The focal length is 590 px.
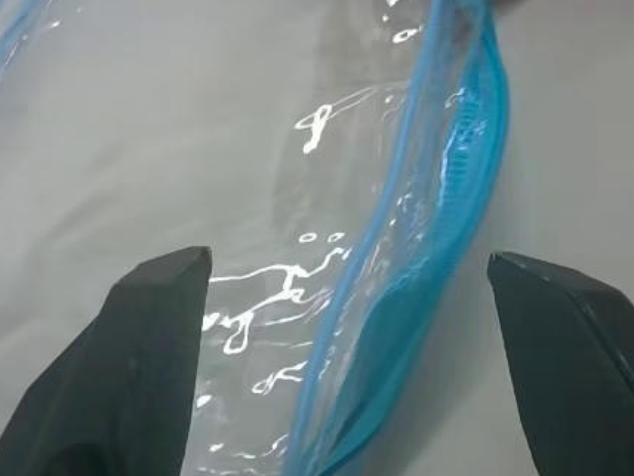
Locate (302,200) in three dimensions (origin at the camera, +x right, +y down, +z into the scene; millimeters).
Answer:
(-4, -11, 176)

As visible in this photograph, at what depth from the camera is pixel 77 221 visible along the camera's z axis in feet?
0.669

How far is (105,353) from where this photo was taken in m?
0.067

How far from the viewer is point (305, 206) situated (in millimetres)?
174

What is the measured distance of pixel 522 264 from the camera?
0.296ft

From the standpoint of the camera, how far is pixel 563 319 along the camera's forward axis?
76 millimetres

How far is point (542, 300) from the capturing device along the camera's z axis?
82 millimetres

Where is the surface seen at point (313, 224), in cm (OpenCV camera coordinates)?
(-0.1, -0.4, 17.0)

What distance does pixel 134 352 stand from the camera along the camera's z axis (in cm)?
6.7

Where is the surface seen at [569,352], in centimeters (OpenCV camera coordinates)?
(3.2, 1.4, 7.3)

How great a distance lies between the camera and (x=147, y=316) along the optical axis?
0.073 m

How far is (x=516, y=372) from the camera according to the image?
9.0 cm
